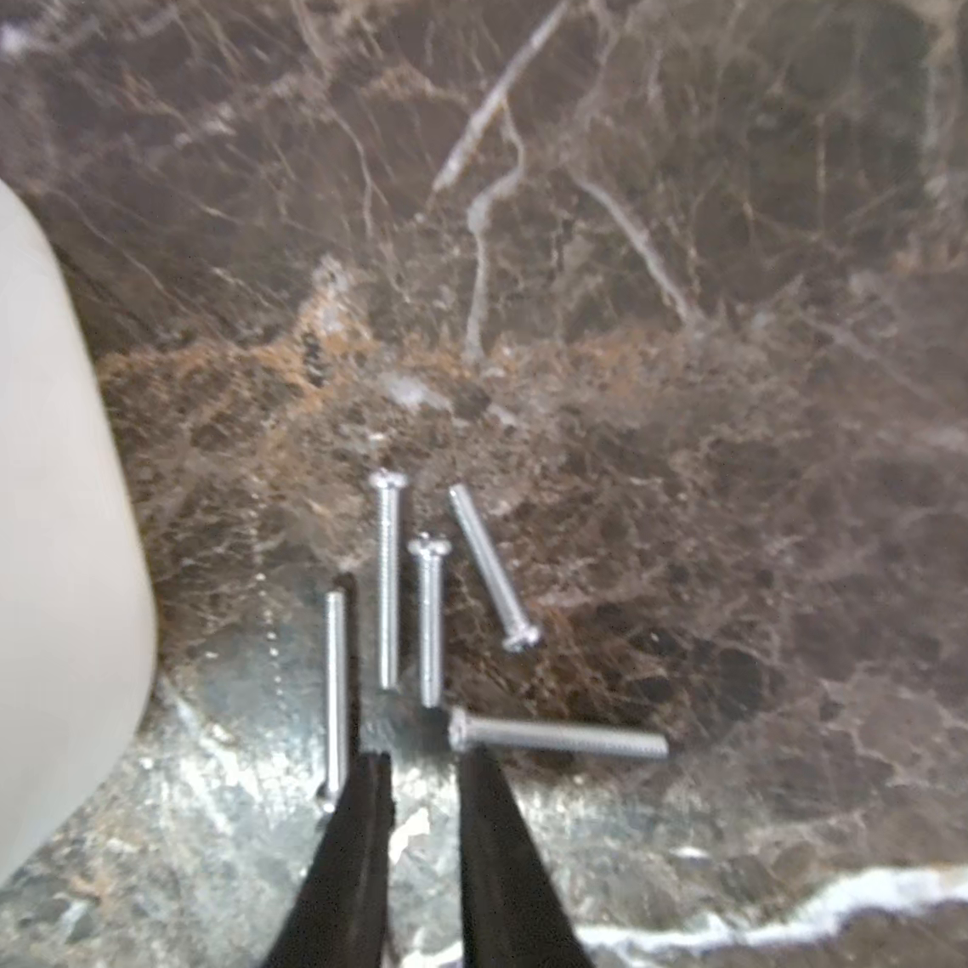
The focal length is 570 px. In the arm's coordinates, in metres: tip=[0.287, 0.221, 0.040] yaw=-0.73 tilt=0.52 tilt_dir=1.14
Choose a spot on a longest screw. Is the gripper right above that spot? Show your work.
Longest screw: at (390, 481)
Where the gripper would land: (439, 716)
Gap right in the image ≈ -0.010 m
Gap up in the image ≈ 0.047 m
Image right, in the arm's axes = (cos(yaw), sin(yaw)) = (cos(-0.73), sin(-0.73)) = (0.745, -0.667)
Image up, in the arm's axes = (-sin(yaw), cos(yaw)) = (0.667, 0.745)
Move = gap right × image right + gap up × image up = -0.010 × (0.745, -0.667) + 0.047 × (0.667, 0.745) = (0.024, 0.042) m
Target = tip + move = (0.287, 0.221) + (0.024, 0.042) = (0.311, 0.263) m
Distance to move = √(0.024² + 0.042²) = 0.048 m
Lined up (within 0.02 m)? 0.048 ≥ 0.02, so no
